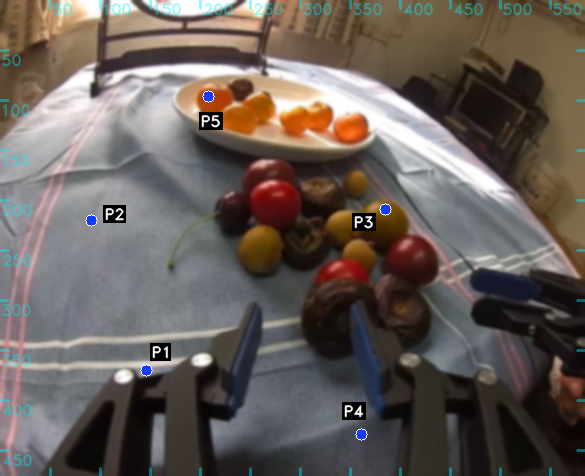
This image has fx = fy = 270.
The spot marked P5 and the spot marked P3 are 24.0 cm apart.
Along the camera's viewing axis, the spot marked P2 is 15.7 cm out.
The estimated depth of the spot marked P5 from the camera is 27.4 cm.
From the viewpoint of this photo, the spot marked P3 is 18.7 cm away.
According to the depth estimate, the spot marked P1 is 10.5 cm from the camera.
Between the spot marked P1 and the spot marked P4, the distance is 10.5 cm.
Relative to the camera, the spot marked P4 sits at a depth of 8.8 cm.
